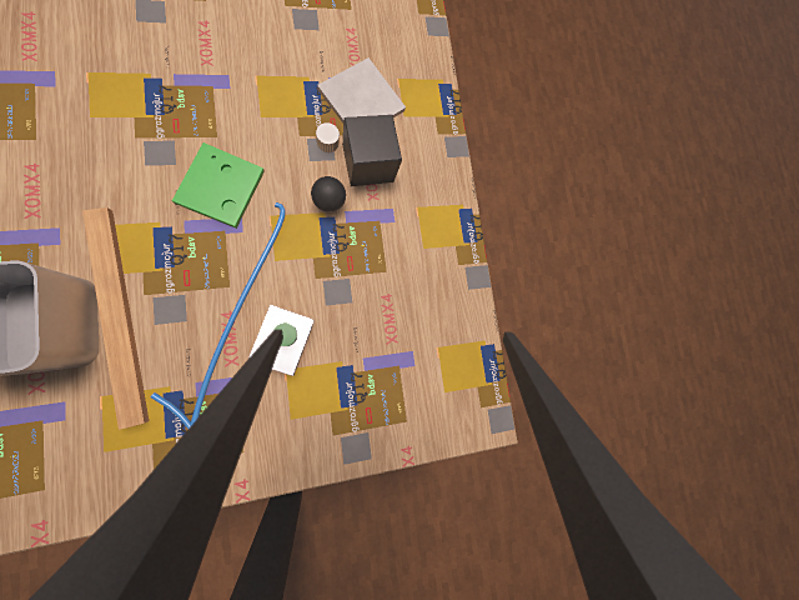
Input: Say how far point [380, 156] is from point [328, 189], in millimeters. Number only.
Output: 66
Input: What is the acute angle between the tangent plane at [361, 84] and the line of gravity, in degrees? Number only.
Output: 90
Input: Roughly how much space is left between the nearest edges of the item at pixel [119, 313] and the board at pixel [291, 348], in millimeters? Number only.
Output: 105
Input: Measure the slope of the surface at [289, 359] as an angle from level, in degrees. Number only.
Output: 1
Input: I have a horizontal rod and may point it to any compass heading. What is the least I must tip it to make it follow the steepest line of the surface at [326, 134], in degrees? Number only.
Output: 1
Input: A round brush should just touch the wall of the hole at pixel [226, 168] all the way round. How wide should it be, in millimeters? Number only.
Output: 11
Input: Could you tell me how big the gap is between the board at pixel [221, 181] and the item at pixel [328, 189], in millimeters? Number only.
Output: 62
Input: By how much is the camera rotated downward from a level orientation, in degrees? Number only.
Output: 76
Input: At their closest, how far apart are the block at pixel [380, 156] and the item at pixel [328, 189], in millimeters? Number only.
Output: 13
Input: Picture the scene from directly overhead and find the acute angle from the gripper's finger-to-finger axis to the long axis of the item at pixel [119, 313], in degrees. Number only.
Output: 76
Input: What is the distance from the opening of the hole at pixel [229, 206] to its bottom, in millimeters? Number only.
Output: 5
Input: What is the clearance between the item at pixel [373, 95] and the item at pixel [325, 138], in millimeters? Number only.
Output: 18
